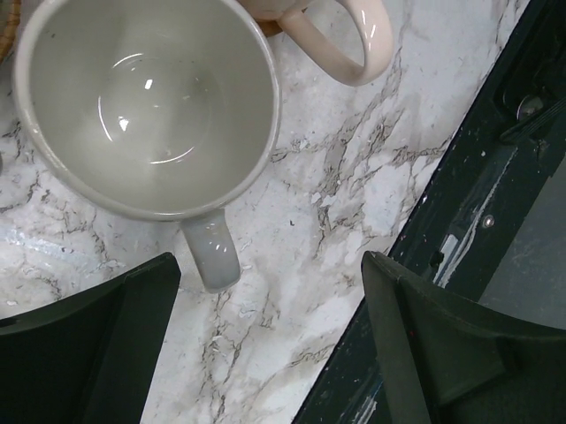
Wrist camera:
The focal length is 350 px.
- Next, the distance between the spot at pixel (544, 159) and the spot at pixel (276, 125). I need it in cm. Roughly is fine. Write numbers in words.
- thirty-one centimetres
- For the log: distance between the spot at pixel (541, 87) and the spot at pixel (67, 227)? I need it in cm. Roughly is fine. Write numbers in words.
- thirty-seven centimetres
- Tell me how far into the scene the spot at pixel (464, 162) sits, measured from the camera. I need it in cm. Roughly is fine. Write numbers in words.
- twenty-eight centimetres
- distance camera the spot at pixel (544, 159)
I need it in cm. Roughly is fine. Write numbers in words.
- thirty-two centimetres
